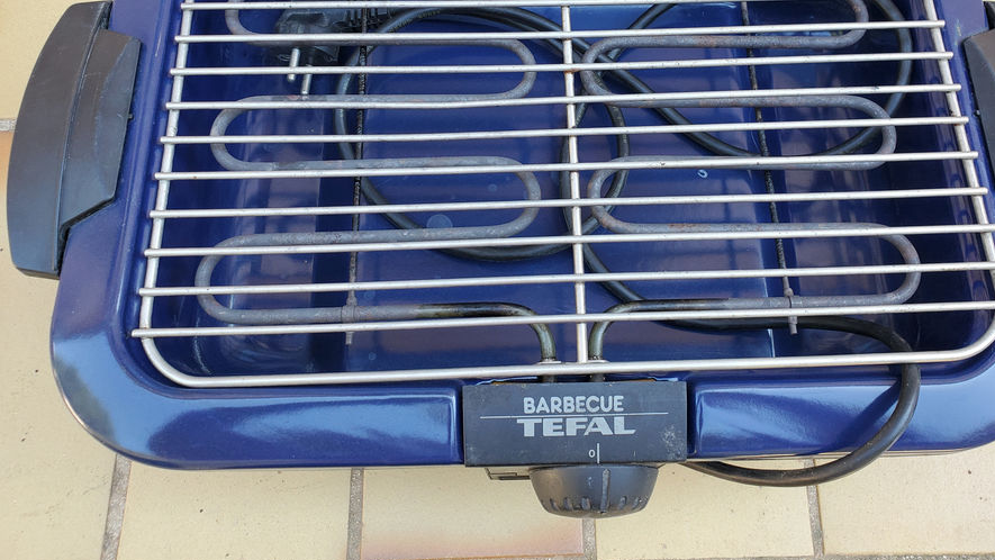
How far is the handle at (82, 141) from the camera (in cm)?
43.4
